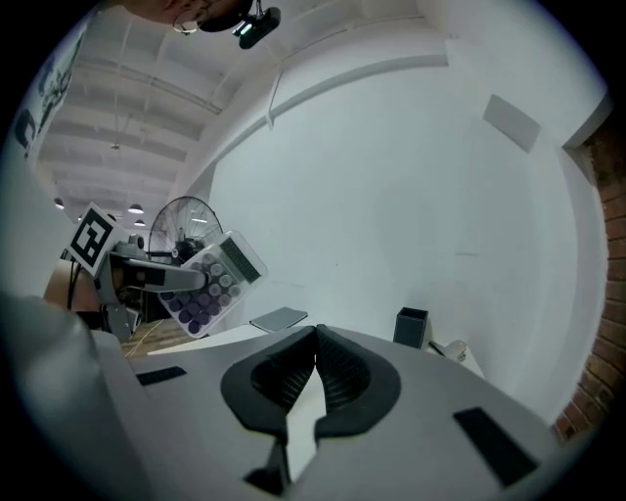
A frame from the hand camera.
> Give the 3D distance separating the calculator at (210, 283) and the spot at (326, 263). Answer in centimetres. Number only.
50.7
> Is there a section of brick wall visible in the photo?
Yes, there is.
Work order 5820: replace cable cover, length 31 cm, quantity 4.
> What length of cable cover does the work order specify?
31 cm
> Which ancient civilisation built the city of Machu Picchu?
The Inca civilisation
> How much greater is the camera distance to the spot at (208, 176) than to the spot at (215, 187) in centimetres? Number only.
34.2
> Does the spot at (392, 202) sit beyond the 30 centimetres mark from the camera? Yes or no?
yes
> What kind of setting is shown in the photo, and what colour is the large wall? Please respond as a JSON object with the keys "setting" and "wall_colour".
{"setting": "indoors", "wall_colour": "white"}
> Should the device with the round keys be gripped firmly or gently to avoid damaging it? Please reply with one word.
Gently
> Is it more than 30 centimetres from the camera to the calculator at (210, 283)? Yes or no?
no
